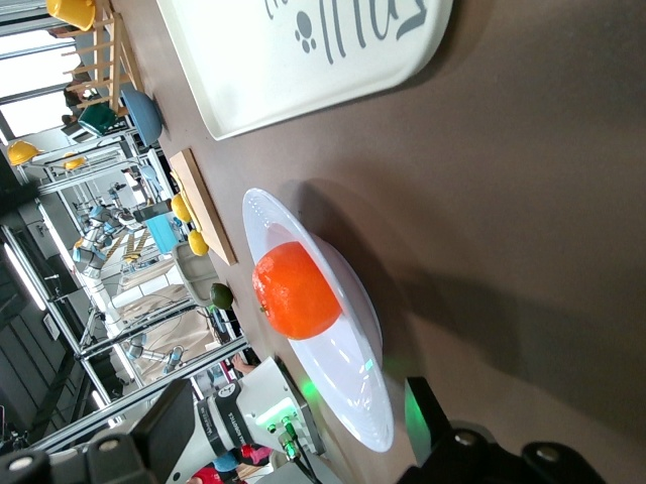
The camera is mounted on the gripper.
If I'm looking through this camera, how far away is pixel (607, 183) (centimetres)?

Its depth is about 10.1 centimetres.

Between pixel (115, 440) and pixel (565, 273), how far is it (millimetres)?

Somewhere around 142 millimetres.

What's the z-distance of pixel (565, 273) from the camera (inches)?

I'd say 4.8 inches.

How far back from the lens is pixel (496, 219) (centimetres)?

It's 13.9 centimetres away.

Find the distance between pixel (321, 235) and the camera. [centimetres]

Maybe 30.2 centimetres.

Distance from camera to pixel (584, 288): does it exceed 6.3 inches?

Nope.

